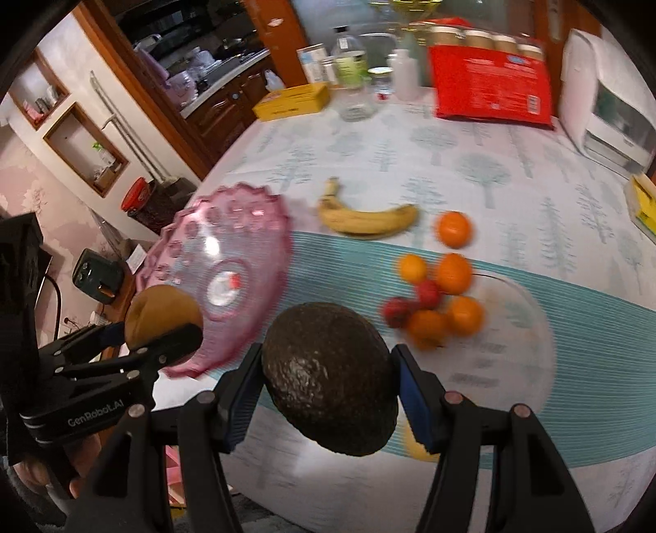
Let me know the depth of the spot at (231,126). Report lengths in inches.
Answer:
49.7 in.
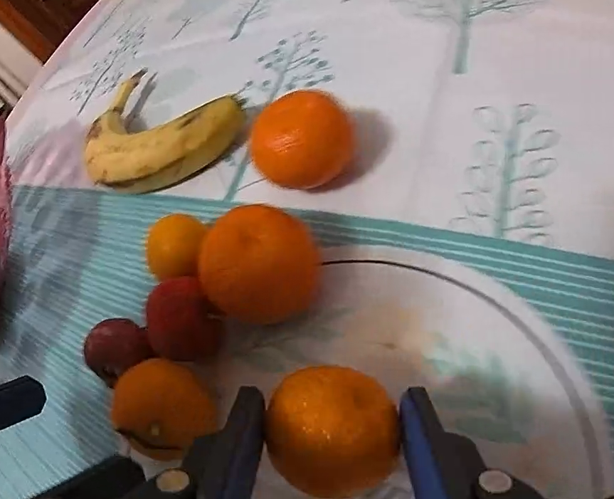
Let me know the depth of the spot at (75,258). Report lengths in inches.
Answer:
10.0 in.
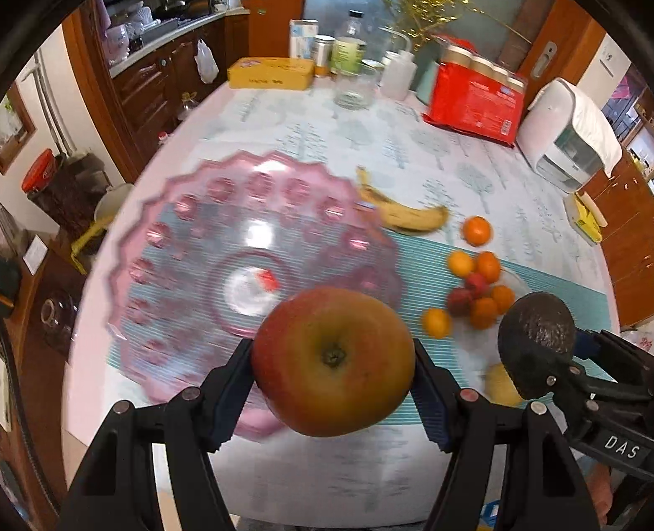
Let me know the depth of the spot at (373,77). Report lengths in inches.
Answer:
15.7 in.
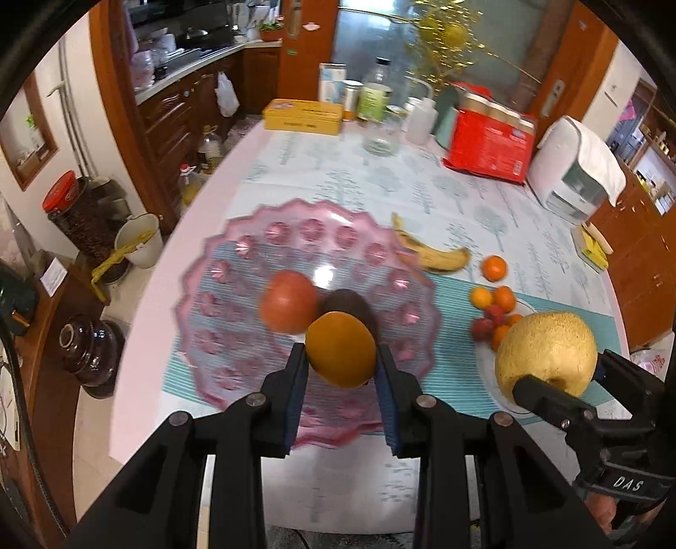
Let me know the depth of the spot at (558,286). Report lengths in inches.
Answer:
16.5 in.
